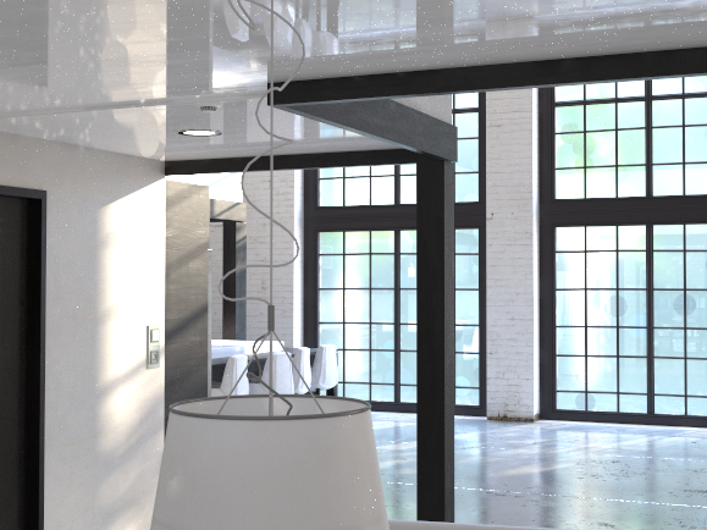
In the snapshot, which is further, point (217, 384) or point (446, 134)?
point (217, 384)

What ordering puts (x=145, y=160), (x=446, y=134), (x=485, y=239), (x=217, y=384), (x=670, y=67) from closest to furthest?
(x=670, y=67) < (x=446, y=134) < (x=145, y=160) < (x=217, y=384) < (x=485, y=239)

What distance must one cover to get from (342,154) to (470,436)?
5.52 m

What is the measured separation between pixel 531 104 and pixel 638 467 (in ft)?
15.4

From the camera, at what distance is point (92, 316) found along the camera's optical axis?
19.6ft

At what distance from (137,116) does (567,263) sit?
8202 mm

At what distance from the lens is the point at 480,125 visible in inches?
499

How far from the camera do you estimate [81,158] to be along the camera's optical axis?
589 centimetres

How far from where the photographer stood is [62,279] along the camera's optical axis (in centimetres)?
575

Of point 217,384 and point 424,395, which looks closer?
point 424,395

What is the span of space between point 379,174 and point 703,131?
3.85 metres

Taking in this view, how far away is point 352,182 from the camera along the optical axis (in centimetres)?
1342

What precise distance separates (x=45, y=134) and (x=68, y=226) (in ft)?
1.84

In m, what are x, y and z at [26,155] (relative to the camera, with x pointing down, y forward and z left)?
(-0.55, 5.50, 1.65)

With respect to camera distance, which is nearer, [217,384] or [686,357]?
[217,384]

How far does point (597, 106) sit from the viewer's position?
12.2m

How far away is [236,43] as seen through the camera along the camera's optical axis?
3.37 meters

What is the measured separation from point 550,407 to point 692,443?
2164mm

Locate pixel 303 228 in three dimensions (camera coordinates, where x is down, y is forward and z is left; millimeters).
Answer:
(-453, 13611, 627)

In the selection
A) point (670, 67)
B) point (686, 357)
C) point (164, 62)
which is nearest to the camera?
point (670, 67)

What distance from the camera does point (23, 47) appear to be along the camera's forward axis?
11.3 feet

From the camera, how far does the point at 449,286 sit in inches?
228

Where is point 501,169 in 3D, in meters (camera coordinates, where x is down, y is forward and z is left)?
(-1.09, 12.30, -1.69)
